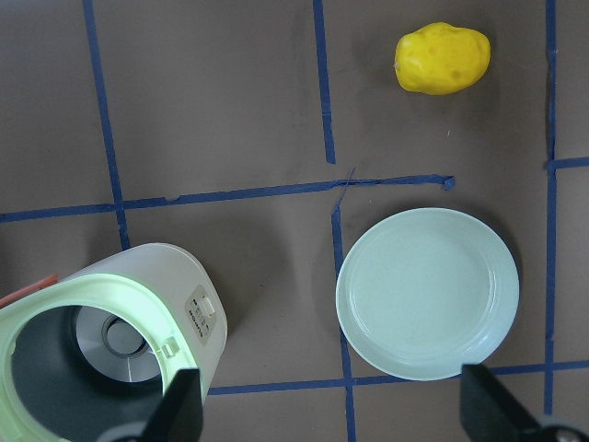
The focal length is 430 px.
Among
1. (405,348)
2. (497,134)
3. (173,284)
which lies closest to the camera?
(173,284)

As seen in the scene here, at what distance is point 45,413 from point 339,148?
1.262 feet

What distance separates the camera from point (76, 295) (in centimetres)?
33.0

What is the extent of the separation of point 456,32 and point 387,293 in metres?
0.28

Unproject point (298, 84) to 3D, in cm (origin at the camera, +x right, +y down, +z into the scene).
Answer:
(-0.2, -14.3, 45.6)

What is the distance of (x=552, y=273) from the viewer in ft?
1.59

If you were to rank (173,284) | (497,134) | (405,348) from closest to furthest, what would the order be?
1. (173,284)
2. (497,134)
3. (405,348)

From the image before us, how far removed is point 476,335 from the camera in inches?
19.21

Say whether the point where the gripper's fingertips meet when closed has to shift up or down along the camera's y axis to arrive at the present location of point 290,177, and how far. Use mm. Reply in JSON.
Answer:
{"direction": "up", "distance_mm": 106}

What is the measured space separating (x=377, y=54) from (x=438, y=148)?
4.70 inches

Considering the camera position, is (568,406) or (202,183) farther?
(568,406)

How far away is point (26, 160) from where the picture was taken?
48.1 centimetres

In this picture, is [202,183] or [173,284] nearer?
[173,284]

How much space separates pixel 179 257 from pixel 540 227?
0.40 m

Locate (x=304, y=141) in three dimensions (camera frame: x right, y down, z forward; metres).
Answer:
(0.004, -0.084, 0.466)

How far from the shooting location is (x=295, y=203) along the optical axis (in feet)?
1.57

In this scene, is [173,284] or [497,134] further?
[497,134]

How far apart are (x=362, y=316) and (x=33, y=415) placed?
33.5 cm

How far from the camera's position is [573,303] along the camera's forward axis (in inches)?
19.23

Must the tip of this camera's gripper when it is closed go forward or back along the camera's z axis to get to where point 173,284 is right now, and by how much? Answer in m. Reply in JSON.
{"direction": "forward", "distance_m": 0.218}

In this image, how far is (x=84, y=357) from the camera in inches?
17.81

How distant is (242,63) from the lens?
0.45 meters

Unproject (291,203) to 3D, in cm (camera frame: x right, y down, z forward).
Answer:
(-1.0, -1.7, 47.9)

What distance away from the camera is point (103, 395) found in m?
0.44

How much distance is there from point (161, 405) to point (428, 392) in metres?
0.47

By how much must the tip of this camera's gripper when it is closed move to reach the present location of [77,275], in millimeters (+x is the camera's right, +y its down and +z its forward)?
(-194, -13, 190)

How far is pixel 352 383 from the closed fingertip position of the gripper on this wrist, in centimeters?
38.7
